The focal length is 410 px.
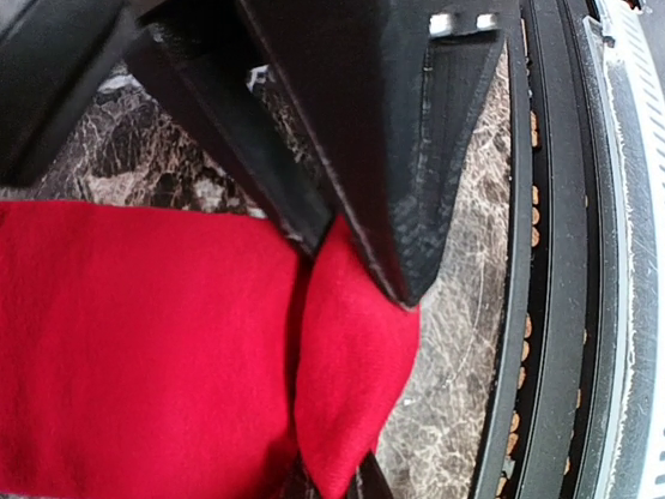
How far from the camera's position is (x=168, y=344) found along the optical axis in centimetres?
8.9

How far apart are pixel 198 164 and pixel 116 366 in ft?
0.20

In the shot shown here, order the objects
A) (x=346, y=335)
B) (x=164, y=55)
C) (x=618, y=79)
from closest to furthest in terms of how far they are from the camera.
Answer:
(x=164, y=55) → (x=346, y=335) → (x=618, y=79)

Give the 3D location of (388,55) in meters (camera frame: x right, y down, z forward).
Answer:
(0.006, -0.022, 0.043)

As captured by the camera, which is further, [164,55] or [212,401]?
[212,401]

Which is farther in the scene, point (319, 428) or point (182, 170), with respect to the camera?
point (182, 170)

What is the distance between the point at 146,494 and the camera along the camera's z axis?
0.08 metres

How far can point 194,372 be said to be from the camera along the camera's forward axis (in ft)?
0.29

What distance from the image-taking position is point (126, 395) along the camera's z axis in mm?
84

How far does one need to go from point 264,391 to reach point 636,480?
0.15 m

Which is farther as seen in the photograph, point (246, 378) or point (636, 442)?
point (636, 442)

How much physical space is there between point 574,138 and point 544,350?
0.10 m

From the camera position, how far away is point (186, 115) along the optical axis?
0.07 meters

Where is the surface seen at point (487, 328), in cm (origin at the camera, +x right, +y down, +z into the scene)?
(4.9, 2.5, 12.2)

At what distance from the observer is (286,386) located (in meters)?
0.09

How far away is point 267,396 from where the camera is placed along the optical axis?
9.1cm

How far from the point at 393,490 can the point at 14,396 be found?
0.345ft

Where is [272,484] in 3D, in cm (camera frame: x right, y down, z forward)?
(-1.4, 5.6, 8.6)

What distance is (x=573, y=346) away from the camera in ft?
0.42

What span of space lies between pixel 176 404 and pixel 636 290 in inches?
6.76

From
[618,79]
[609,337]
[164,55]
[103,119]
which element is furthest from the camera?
[618,79]

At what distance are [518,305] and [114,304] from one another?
0.396 feet

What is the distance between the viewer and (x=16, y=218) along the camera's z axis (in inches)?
3.38
